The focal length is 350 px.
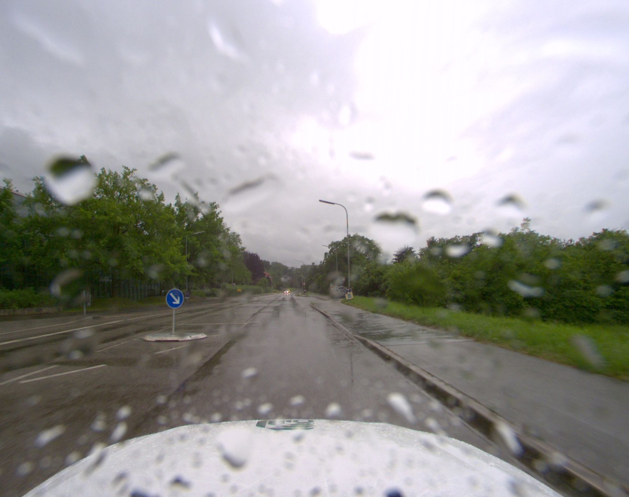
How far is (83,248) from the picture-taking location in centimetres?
2699

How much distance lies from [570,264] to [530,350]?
22.6 m

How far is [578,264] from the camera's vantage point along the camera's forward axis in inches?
989

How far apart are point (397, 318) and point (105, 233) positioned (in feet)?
78.0

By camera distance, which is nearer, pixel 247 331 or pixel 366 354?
pixel 366 354

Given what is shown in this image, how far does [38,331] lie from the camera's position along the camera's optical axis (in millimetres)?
11435

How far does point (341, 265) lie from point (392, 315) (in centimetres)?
5868

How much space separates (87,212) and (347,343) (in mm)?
23668

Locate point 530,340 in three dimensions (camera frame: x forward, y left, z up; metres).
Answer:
(7.27, -4.21, -1.83)

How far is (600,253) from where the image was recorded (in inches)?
1227

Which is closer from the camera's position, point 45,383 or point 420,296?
point 45,383

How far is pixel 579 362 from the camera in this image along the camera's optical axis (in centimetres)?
580

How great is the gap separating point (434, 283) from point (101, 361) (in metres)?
25.4

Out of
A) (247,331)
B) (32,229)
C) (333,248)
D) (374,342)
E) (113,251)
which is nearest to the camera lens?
(374,342)

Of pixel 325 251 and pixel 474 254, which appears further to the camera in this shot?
pixel 325 251

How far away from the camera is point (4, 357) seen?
279 inches

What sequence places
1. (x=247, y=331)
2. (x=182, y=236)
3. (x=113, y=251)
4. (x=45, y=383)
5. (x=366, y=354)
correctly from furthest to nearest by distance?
(x=182, y=236), (x=113, y=251), (x=247, y=331), (x=366, y=354), (x=45, y=383)

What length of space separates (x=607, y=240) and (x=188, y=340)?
35236mm

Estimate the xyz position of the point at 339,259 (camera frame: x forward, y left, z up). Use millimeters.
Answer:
(74217, -4660, -2413)

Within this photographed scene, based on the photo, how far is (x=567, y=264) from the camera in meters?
29.0

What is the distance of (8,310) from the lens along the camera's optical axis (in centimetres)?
1980

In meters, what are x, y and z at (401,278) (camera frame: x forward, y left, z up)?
(30.99, -7.26, -2.67)

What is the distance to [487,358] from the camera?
654cm
